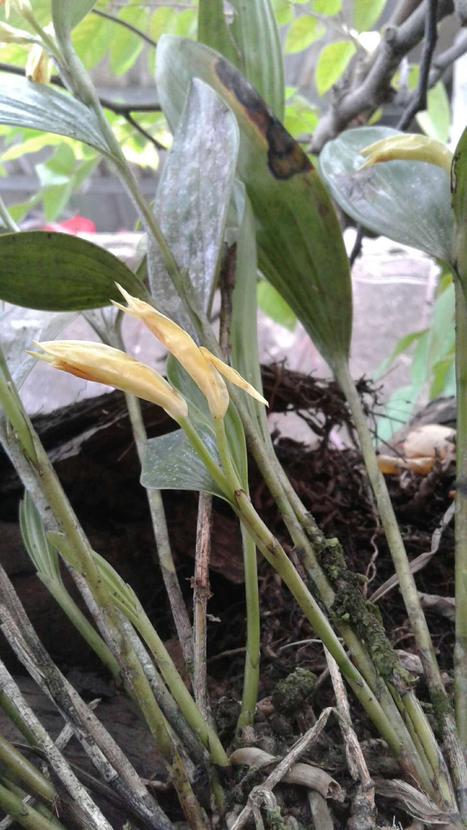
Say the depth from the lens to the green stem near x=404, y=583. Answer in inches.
Its depth is about 11 in.
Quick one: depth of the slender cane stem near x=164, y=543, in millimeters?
The slender cane stem near x=164, y=543 sits about 298 mm away.
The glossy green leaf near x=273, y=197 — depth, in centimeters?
That's 32 cm.
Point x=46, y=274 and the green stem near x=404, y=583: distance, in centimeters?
19 cm or so.
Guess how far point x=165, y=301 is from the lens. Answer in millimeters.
294 mm.
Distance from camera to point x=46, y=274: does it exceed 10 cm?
Yes
